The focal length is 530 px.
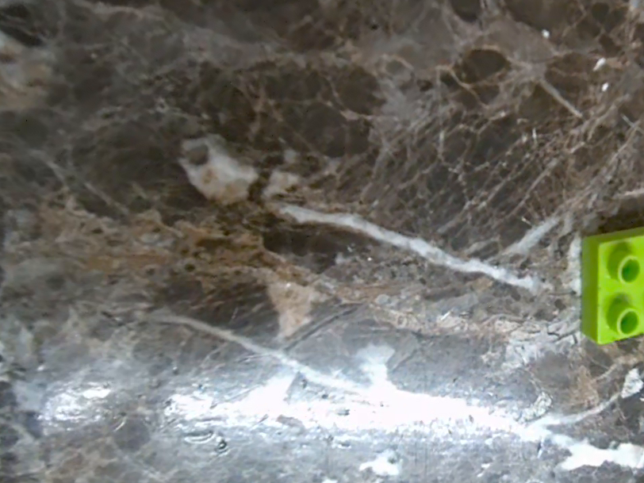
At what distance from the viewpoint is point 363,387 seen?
6.09 inches

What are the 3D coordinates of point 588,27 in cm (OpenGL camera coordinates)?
(7.7, 5.9, -14.3)

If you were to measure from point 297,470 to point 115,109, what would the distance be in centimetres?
9.9

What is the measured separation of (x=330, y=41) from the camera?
0.14 metres

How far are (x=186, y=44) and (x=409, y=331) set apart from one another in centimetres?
8.8

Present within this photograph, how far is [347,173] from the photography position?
0.14 meters

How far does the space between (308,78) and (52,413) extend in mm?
96

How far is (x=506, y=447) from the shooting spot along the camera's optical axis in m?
0.17

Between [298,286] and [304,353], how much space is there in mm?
18

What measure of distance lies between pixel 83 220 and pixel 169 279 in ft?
0.07

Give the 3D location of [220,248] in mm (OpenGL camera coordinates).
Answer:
(-23, -2, -142)

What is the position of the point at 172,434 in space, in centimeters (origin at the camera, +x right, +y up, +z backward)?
(-3.6, -4.7, -14.9)

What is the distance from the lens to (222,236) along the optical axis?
0.463ft

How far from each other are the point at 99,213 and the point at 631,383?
6.71 inches

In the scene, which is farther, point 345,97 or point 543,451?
point 543,451

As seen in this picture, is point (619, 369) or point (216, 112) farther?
point (619, 369)

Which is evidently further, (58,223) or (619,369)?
(619,369)

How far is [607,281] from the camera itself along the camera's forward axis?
14.9cm

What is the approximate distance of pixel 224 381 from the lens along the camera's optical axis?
148 millimetres

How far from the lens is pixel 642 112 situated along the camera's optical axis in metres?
0.15

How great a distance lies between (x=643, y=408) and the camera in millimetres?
173
